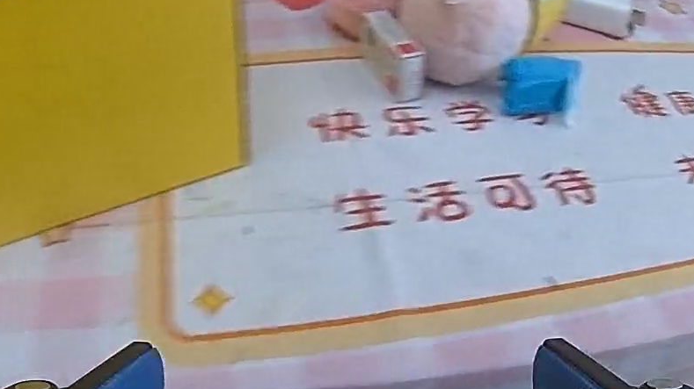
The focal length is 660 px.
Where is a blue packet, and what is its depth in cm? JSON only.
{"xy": [537, 87], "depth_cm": 35.5}
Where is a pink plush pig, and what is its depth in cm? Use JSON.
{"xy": [458, 12], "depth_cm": 33.4}
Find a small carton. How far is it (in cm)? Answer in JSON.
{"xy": [392, 56], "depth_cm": 35.6}
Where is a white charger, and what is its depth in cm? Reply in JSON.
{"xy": [599, 8], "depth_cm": 44.1}
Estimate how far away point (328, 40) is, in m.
0.411
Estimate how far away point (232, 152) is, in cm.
30.7
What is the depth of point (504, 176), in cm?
32.6
